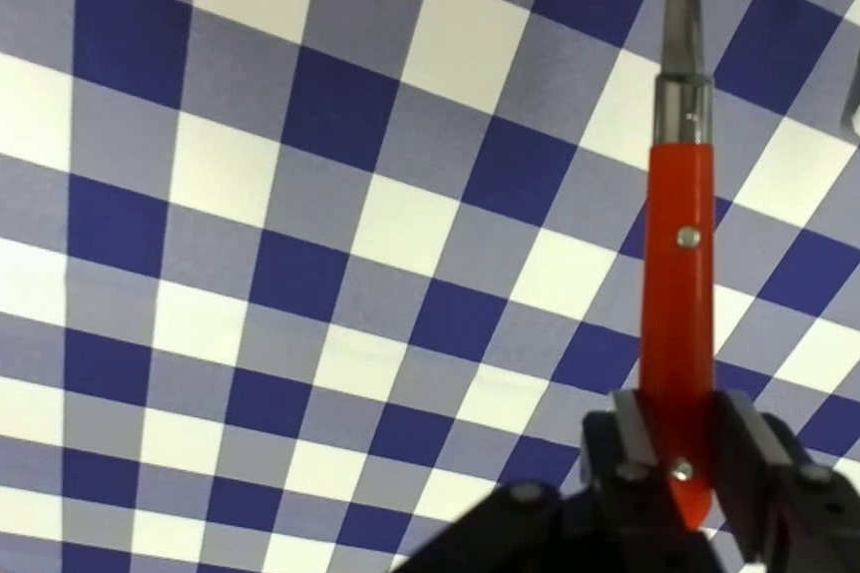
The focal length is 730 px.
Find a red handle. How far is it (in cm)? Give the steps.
Location: (676, 332)
Edge pixels: (642, 335), (711, 335)
Span in pixels = 711 - 642 = 69 px
Physical span ≈ 1.5 cm
Distance from the camera = focal length × physical span / span in pixels = 730 × 1.5 / 69 = 15.9 cm
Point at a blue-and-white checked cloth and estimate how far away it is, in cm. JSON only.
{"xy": [273, 211], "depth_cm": 33.0}
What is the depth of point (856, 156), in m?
0.334
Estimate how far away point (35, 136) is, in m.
0.303
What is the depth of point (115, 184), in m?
0.318
